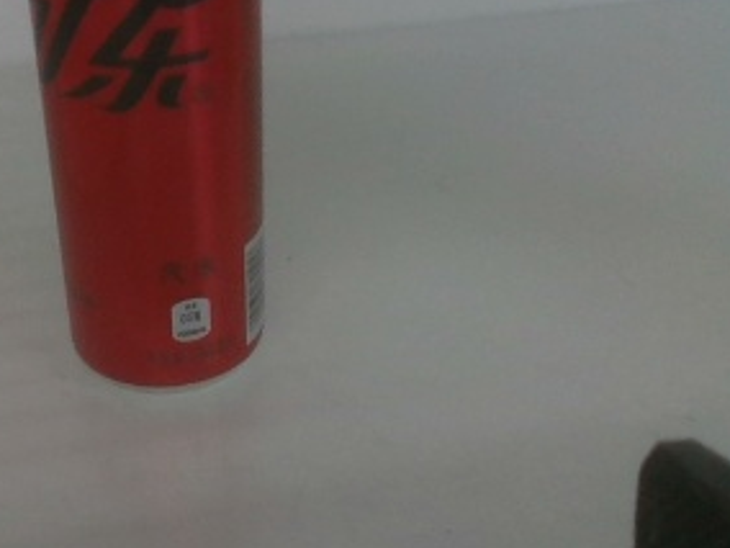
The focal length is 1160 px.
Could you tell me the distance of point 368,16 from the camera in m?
0.535

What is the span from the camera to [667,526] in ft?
0.373

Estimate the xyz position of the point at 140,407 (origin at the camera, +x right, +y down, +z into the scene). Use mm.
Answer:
(-63, 38, 324)

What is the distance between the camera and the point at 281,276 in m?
0.385

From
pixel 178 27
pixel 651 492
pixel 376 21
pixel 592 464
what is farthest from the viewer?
pixel 376 21

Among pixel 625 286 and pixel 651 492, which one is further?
pixel 625 286

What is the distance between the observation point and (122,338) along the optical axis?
0.308m

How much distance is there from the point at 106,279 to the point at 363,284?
0.108m

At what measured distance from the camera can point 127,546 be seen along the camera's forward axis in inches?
10.95

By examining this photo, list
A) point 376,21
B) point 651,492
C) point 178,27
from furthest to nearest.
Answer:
1. point 376,21
2. point 178,27
3. point 651,492

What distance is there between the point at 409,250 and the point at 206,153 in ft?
0.444

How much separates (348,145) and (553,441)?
0.184 m

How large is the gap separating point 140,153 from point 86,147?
1.4 centimetres

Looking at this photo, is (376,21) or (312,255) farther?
(376,21)

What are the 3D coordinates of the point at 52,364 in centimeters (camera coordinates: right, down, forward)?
(-9.2, 2.7, 33.9)

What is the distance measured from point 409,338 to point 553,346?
0.043 m

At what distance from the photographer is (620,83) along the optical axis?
524mm

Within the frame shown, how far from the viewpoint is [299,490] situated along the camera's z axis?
0.299m

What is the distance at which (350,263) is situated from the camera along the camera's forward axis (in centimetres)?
39.3

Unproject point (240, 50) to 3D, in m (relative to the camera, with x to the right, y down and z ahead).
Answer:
(-0.030, -0.053, 0.274)

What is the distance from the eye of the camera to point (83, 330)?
1.039 feet

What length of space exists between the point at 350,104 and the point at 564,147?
0.091m

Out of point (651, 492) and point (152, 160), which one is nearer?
point (651, 492)
